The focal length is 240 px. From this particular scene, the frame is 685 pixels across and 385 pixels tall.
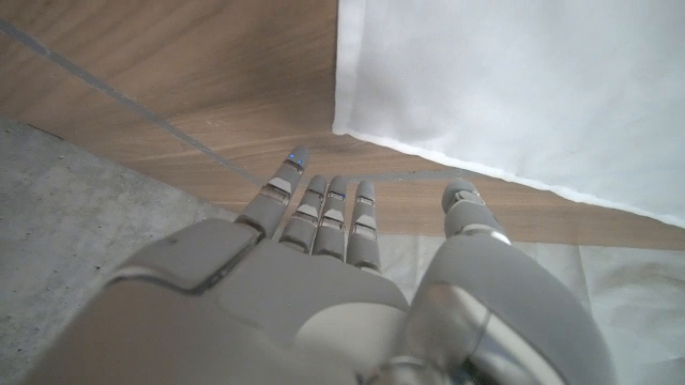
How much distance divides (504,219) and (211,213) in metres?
0.55

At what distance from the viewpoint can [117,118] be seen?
0.25 meters

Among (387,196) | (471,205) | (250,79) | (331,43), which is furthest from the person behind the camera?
(387,196)

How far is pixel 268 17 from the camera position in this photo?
12.4 cm

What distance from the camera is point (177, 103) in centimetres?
20.5

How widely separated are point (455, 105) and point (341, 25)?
85 millimetres

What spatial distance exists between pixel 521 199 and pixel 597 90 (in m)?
0.15

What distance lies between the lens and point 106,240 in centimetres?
37.4

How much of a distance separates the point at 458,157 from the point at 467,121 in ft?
0.14

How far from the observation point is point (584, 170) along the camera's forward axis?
0.19 metres

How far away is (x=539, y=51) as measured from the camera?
11.7 centimetres

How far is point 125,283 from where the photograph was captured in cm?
5.2

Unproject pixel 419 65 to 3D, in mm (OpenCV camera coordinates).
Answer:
(41, -70, 134)

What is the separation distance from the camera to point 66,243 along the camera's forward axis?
0.34m

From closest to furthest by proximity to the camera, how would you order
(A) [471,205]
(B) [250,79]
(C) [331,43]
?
(A) [471,205] < (C) [331,43] < (B) [250,79]

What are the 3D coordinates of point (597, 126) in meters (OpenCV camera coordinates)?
(0.160, -0.044, 0.152)

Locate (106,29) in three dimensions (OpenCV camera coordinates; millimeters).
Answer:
(-149, -98, 147)

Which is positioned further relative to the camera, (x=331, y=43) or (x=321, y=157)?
(x=321, y=157)

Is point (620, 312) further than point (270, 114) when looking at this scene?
Yes

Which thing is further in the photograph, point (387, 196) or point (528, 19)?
point (387, 196)

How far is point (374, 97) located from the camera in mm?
160

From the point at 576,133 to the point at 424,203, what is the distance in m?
0.17

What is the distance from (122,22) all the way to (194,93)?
0.05m
